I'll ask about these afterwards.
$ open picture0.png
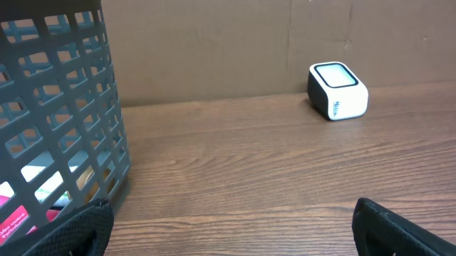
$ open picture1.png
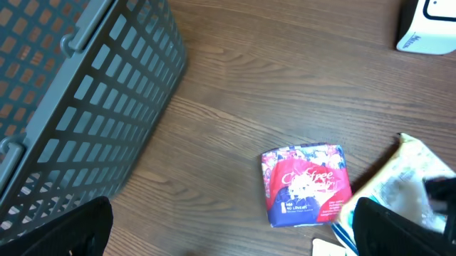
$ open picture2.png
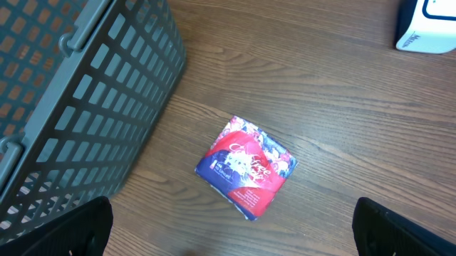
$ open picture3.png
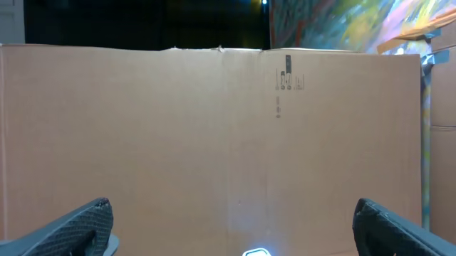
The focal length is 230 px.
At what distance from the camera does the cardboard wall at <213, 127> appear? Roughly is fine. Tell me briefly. Close to 0.78 meters.
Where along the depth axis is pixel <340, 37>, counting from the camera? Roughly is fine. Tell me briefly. That's 1.54 meters.
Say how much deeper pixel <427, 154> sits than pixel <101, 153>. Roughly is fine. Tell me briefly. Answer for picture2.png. 0.07 meters farther.
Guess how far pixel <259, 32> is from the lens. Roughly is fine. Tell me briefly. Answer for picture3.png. The camera is 2.70 meters from pixel <259, 32>.
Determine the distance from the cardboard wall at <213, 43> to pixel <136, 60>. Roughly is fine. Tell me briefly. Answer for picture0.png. About 0.20 meters, straight-line.
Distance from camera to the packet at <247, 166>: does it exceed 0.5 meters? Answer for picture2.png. No.
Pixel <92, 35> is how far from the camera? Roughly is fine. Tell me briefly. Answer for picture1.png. It's about 0.20 meters away.
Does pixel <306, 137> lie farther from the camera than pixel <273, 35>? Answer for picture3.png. No.
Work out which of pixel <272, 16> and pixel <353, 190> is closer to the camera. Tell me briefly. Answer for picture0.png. The nearer one is pixel <353, 190>.
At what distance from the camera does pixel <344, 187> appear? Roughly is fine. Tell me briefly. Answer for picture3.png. 0.87 meters from the camera.
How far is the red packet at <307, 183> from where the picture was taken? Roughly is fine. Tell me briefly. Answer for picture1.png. 0.35 meters or so.
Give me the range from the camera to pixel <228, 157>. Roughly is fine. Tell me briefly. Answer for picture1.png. That's 0.44 meters.
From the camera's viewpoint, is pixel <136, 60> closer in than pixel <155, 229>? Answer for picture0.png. No.
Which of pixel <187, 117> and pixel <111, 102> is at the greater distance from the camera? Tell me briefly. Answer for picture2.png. It's pixel <187, 117>.
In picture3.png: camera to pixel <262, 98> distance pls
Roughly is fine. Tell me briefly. The depth is 0.81 meters.
